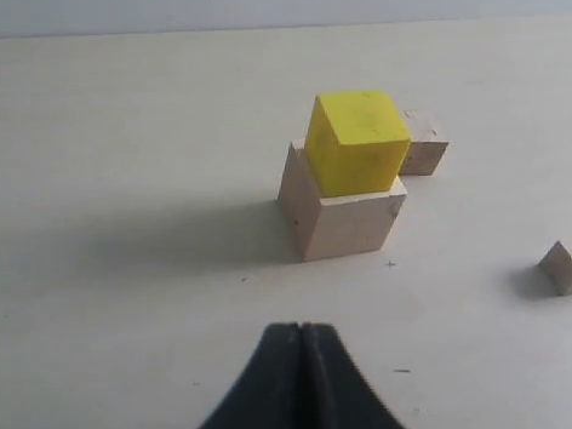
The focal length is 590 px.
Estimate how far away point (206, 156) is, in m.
0.60
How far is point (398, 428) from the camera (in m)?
0.08
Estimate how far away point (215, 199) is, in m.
0.57
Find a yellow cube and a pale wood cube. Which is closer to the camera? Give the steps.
Yellow cube: pixel (356, 144), depth: about 44.1 cm
Pale wood cube: pixel (341, 224), depth: about 50.5 cm
Comparison: 44.1 < 50.5
Closer to the camera: yellow cube
